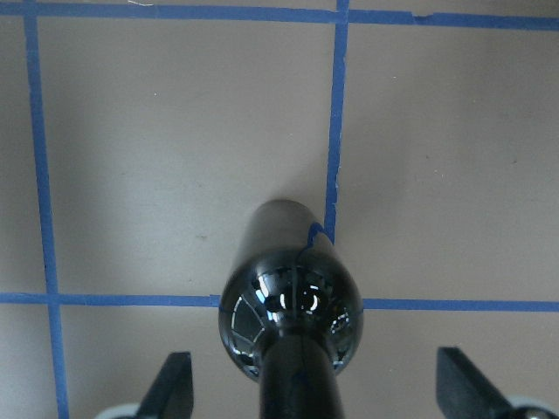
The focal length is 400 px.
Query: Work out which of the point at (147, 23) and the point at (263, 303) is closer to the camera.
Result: The point at (263, 303).
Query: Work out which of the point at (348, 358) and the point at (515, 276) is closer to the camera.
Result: The point at (348, 358).
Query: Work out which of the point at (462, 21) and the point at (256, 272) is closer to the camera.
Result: The point at (256, 272).
